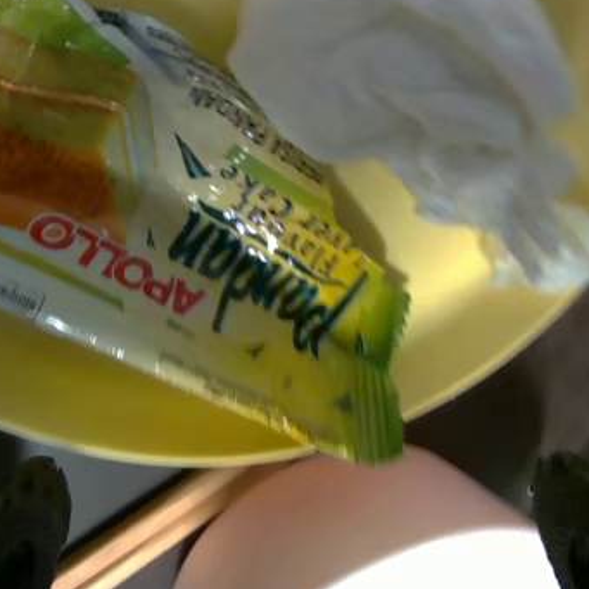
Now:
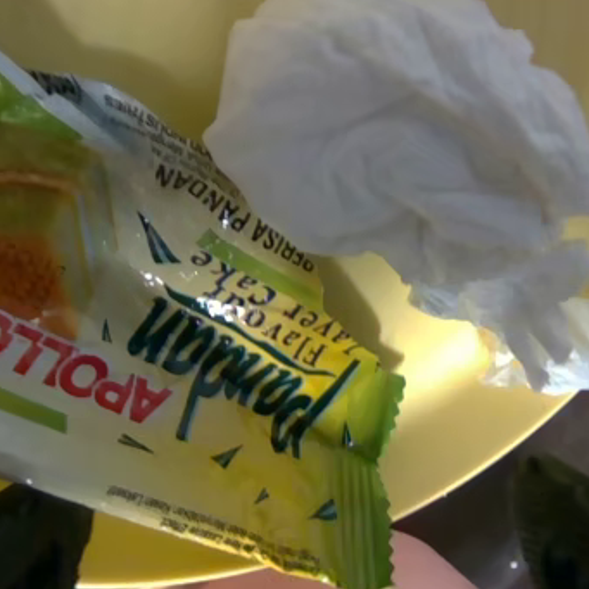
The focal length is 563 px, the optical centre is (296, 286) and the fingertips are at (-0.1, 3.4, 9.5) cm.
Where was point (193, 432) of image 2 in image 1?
[226, 326]
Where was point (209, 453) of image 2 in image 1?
[241, 344]
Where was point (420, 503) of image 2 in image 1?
[433, 404]
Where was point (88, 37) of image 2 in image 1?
out of view
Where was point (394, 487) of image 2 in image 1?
[409, 392]
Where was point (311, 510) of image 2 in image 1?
[331, 401]
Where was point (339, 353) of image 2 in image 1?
[349, 264]
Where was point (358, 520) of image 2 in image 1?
[372, 413]
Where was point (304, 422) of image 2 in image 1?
[321, 328]
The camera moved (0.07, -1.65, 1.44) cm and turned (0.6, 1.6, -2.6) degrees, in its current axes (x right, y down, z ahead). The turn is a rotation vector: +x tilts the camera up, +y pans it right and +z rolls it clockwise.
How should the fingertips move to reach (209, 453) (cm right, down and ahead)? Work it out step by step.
Match in image 1: (241, 344)
Lens distortion: small
Without the rotation = (241, 344) rotated by (-0.6, -1.6, 2.6) degrees = (222, 347)
Parallax in y = 347 - 453 = -106 px
Pixels from centre = 347 - 286 = 61 px
Depth = (focal length * move down - pixels from centre * move ahead) / parallax = (563 * (-1.65) - 61 * 1.44) / (-106) = (-928.95 - 87.84) / (-106) = -1016.79 / (-106) = 9.6 cm
Right of the camera = (x - centre x) * depth / focal length = (209 - 296) * 9.6 / 563 = -1.5 cm
Down from the camera = (y - centre y) * depth / focal length = (453 - 286) * 9.6 / 563 = 2.8 cm
From the fingertips = (right, down, depth) - fingertips = (-1.5, 2.8, 9.6) - (-0.1, 3.4, 9.5) = (-1.4, -0.6, 0.1) cm
Is that point where the fingertips would close? yes
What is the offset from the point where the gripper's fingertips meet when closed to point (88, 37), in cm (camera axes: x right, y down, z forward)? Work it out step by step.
Match in image 1: out of view, so can't triangulate
Depth: about 7.9 cm
Right of the camera = (x - centre x) * depth / focal length = (88 - 296) * 7.9 / 563 = -2.9 cm
Down from the camera = (y - centre y) * depth / focal length = (37 - 286) * 7.9 / 563 = -3.5 cm
From the fingertips = (right, down, depth) - fingertips = (-2.9, -3.5, 7.9) - (-0.1, 3.4, 9.5) = (-2.8, -6.9, -1.6) cm
Is that point where the fingertips would close? no
